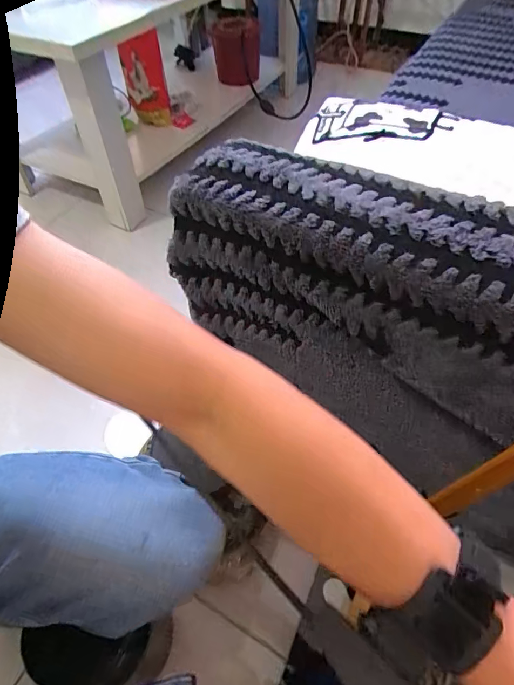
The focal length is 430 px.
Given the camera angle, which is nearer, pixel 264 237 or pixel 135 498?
pixel 135 498

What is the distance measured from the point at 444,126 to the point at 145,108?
3.900 ft

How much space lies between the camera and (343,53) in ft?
7.61

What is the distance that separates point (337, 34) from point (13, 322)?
8.541 ft

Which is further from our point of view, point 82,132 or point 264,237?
point 82,132

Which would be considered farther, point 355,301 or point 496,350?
point 355,301

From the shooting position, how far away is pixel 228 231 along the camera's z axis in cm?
45.0

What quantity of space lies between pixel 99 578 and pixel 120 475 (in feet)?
0.29

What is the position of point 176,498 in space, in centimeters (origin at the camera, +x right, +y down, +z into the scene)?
(-7.4, 14.4, 39.8)

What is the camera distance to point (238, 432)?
239mm

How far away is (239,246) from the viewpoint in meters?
0.46

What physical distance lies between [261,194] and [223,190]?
1.60 inches

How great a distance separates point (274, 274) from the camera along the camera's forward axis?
459 millimetres

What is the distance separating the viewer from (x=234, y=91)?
69.27 inches

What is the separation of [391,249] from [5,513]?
42.3 cm

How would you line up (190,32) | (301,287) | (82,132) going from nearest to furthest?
(301,287), (82,132), (190,32)

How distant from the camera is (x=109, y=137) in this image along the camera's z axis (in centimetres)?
109.8

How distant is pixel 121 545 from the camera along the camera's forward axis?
371 mm

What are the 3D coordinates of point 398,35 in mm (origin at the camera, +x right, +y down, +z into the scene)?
(716, -1550, 2182)

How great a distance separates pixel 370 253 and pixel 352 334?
9.8 centimetres

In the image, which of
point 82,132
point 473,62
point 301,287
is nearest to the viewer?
point 301,287

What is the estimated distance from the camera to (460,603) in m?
0.20

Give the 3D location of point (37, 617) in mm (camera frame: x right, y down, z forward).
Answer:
(-200, 252, 395)
